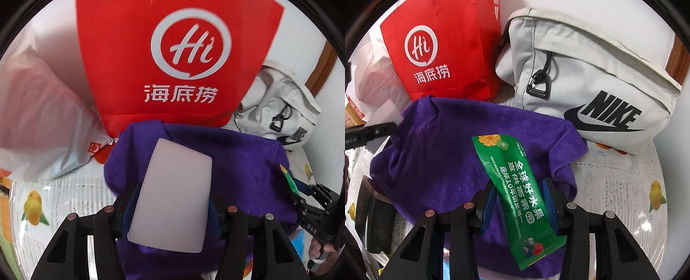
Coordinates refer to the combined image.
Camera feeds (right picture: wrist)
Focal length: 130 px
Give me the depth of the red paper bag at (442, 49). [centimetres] 14 cm
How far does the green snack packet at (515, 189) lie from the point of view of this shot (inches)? 4 in
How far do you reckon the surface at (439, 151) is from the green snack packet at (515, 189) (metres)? 0.16 m
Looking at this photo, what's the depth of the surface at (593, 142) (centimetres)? 21 cm
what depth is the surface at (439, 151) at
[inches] 8 in
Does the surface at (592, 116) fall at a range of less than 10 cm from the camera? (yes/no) No
